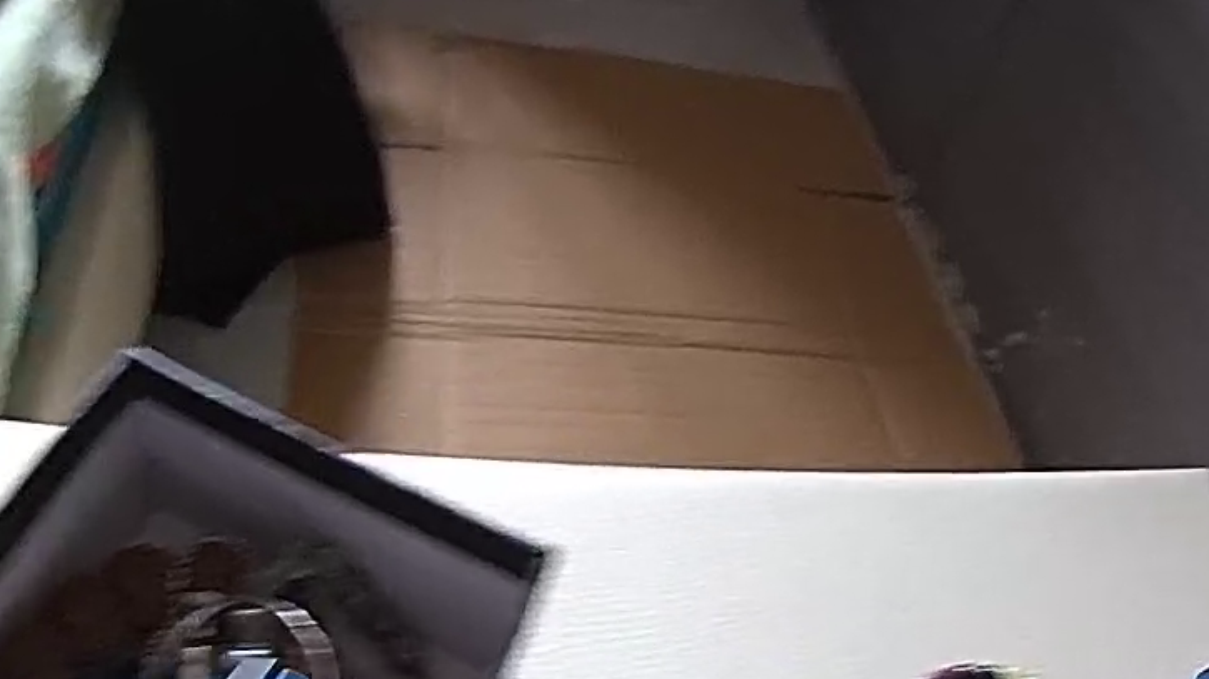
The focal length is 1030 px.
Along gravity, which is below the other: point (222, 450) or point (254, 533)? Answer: point (254, 533)
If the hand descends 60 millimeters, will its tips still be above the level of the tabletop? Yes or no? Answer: yes
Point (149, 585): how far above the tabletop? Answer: about 26 millimeters
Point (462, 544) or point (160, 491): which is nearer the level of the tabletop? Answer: point (160, 491)
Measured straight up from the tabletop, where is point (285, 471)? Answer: about 49 millimeters
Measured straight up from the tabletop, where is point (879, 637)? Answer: about 0 millimeters
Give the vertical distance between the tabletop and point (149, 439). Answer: about 42 millimeters
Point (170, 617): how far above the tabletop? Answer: about 25 millimeters
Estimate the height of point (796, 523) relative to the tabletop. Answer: about 0 millimeters
